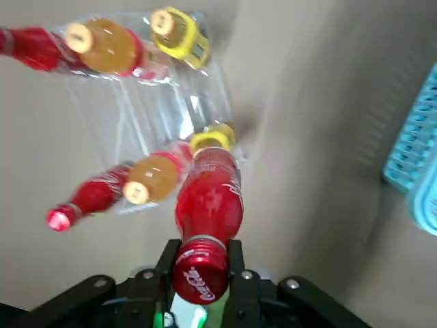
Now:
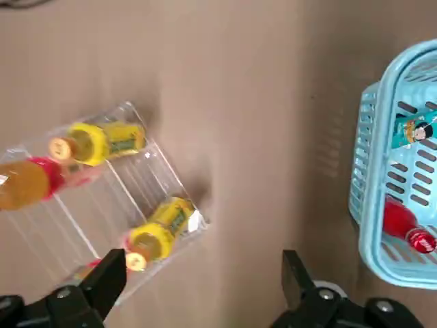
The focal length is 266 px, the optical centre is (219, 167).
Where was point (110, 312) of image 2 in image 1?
[120, 225]
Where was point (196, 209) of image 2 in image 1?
[238, 141]
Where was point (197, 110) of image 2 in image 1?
[270, 41]
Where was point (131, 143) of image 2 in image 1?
[201, 53]
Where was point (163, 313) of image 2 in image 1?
[173, 237]
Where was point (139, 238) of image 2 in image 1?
[203, 142]
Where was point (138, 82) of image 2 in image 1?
out of view
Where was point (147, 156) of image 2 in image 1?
[205, 76]
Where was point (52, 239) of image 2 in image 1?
[79, 139]
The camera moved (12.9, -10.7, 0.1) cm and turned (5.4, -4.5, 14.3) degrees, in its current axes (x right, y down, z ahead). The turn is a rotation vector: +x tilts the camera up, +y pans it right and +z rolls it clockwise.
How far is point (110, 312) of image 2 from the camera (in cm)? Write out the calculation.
In image 1: (120, 225)
Lens distortion: small
Without the rotation = (120, 225) rotated by (-5.4, 4.5, -14.3) degrees = (161, 270)
Shift in x = 161 - 110 = 51 px
Pixels from centre = 161 - 219 = -58 px
Depth = (focal length · move right - pixels from centre · move ahead) / shift = (266 · 12.9 - (-58) · 0.1) / 51 = (3431.4 - (-5.8)) / 51 = 3437.2 / 51 = 67.4 cm
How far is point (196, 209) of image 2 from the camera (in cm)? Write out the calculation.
In image 1: (238, 141)
Lens distortion: small
Without the rotation = (238, 141) rotated by (-5.4, 4.5, -14.3) degrees = (255, 159)
Shift in x = 255 - 196 = 59 px
Pixels from centre = 255 - 219 = 36 px
Depth = (focal length · move right - pixels from centre · move ahead) / shift = (266 · 12.9 - 36 · 0.1) / 59 = (3431.4 - 3.6) / 59 = 3427.8 / 59 = 58.1 cm
